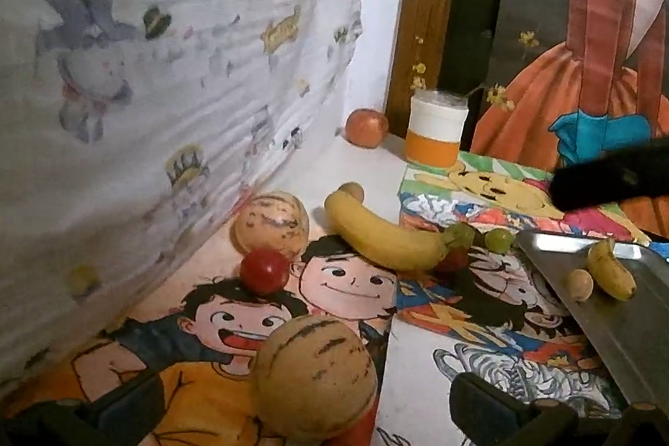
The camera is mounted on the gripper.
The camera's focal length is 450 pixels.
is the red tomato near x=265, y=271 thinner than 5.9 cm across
Yep
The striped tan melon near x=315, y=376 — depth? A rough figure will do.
Along the camera's viewing axis, the striped tan melon near x=315, y=376 is 16 cm out.
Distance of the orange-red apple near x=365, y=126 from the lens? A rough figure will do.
In camera coordinates, the orange-red apple near x=365, y=126 has a depth of 63 cm.
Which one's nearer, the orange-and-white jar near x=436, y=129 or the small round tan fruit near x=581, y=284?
Of the orange-and-white jar near x=436, y=129 and the small round tan fruit near x=581, y=284, the camera is closer to the small round tan fruit.
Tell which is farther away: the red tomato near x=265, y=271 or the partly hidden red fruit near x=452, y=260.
As for the red tomato near x=265, y=271 and the partly hidden red fruit near x=452, y=260, the farther away is the partly hidden red fruit.
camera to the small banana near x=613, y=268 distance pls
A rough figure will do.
In camera coordinates, the small banana near x=613, y=268 has a depth of 33 cm.
